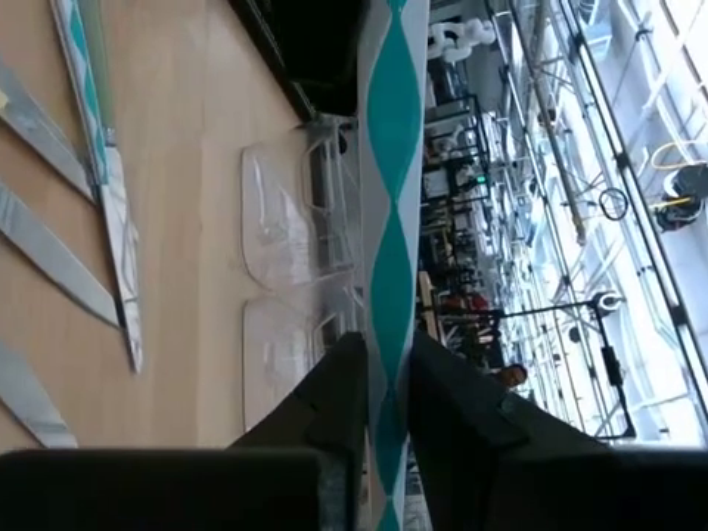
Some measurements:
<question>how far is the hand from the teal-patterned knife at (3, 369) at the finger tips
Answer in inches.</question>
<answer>7 in.</answer>
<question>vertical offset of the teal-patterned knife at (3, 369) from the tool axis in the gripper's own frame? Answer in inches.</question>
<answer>2 in down.</answer>
